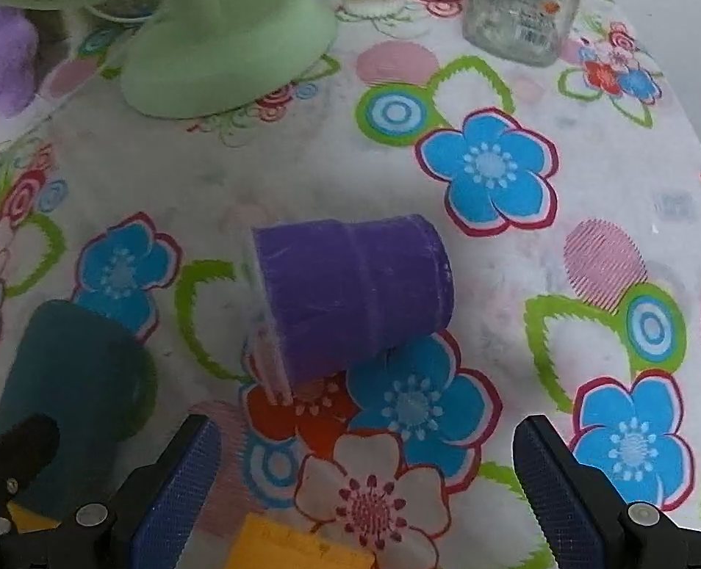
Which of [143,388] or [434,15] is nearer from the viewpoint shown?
[143,388]

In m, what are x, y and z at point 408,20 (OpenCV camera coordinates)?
(0.044, -0.209, 0.312)

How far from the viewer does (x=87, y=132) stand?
0.29 metres

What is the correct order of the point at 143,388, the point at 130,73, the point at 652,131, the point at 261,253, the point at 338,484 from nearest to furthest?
the point at 261,253
the point at 338,484
the point at 143,388
the point at 652,131
the point at 130,73

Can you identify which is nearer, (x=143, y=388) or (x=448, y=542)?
(x=448, y=542)

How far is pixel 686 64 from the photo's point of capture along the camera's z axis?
15.76 inches

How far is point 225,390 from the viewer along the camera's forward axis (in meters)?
0.21

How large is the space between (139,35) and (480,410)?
1.204ft

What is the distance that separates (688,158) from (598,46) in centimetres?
12.3

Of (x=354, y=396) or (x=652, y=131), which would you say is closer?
(x=354, y=396)

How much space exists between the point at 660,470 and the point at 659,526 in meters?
0.15

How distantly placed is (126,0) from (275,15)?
18.9cm

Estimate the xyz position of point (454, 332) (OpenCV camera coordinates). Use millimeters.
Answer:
(49, 23, 211)

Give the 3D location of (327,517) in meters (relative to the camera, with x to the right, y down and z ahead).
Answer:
(-0.011, 0.103, 0.181)

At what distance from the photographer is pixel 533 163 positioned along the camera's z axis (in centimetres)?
24.7

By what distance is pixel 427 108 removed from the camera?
269 millimetres

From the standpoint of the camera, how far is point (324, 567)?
5.25 inches

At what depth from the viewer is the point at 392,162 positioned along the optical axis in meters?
0.25

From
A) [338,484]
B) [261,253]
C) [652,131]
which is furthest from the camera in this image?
[652,131]

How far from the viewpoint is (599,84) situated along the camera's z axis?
274 mm

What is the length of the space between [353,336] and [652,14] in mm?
493

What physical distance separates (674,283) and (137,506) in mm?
270

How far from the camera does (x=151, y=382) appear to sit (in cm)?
21.2
